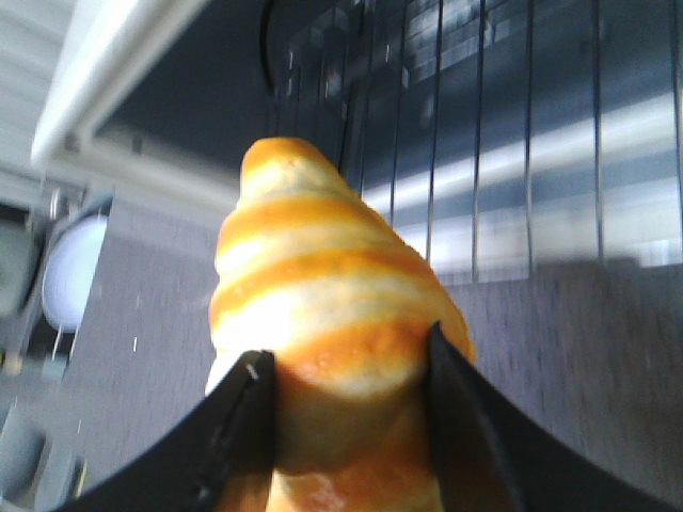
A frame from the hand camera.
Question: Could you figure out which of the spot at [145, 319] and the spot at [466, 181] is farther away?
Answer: the spot at [145, 319]

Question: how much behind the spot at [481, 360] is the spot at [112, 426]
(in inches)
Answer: 15.4 inches

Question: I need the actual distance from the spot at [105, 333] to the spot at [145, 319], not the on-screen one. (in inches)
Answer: 6.2 inches

